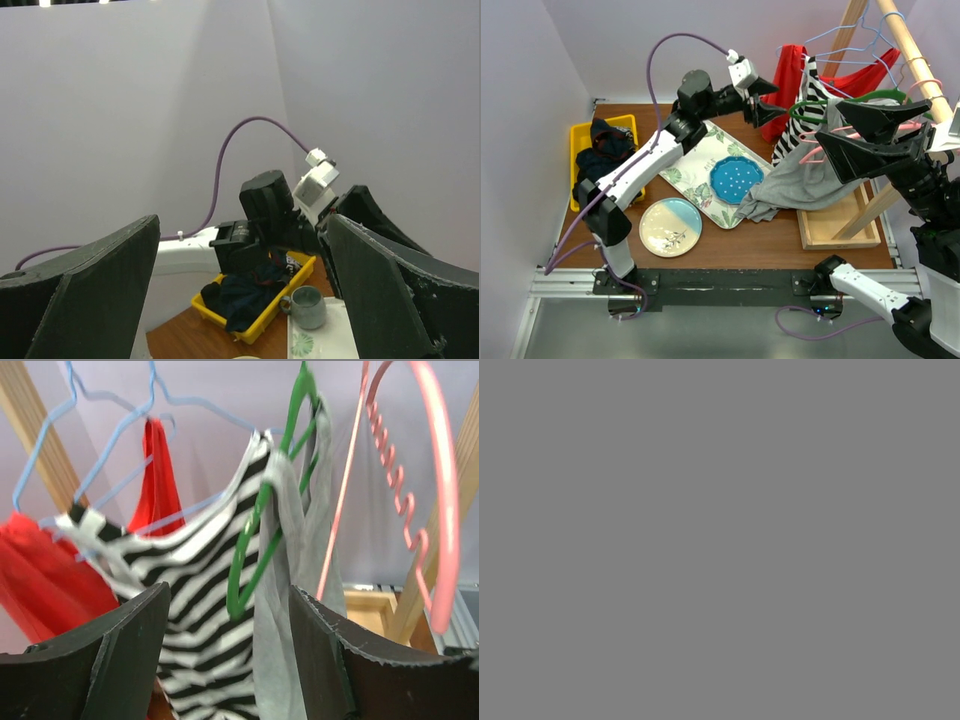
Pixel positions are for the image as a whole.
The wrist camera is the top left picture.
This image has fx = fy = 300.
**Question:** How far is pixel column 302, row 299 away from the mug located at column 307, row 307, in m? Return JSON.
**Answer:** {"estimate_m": 0.064}

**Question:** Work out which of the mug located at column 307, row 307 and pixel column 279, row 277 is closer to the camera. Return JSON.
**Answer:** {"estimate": "mug located at column 307, row 307"}

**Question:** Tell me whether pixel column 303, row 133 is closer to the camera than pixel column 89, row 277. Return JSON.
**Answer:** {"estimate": false}

